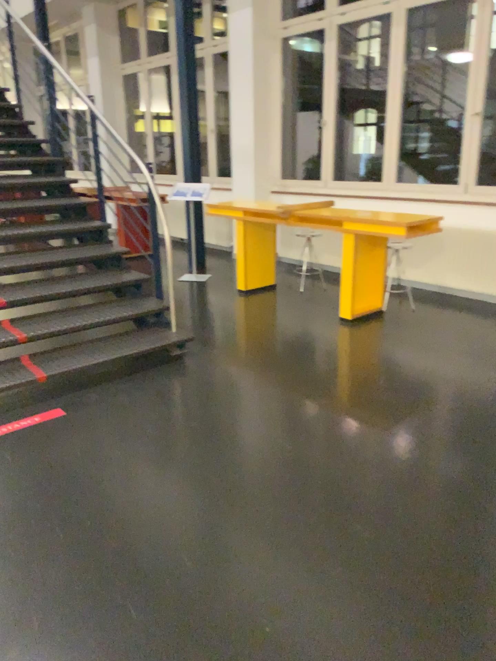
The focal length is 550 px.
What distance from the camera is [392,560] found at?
6.40ft

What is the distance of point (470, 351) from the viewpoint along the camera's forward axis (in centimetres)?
384

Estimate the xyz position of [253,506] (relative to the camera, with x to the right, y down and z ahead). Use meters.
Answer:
(0.03, 0.76, 2.26)

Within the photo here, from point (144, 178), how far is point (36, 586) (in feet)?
9.12

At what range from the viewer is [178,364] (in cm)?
379

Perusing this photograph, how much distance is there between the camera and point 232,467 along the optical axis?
2543 millimetres

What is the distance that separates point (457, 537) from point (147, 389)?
1.99 metres

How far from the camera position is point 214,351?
13.0ft

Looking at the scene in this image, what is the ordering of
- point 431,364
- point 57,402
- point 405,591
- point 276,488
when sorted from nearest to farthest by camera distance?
point 405,591, point 276,488, point 57,402, point 431,364

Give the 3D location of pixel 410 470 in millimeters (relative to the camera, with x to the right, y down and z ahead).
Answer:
(746, 668, 2482)

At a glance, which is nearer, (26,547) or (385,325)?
(26,547)

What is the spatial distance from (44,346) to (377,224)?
2611mm

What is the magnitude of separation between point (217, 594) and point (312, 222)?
11.2ft

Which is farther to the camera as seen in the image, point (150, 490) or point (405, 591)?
point (150, 490)

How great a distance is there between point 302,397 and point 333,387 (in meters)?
0.24

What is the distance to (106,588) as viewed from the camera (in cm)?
185

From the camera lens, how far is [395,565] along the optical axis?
1926mm

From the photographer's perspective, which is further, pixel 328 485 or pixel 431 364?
pixel 431 364

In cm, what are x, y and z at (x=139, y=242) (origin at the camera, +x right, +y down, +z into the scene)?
(-87, -65, 441)

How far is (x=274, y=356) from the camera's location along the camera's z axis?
3848 millimetres

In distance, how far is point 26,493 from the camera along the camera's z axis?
7.79ft

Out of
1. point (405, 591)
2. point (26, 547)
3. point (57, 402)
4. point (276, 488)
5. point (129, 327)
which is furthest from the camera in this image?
point (129, 327)

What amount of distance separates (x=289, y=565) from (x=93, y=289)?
2.73 meters
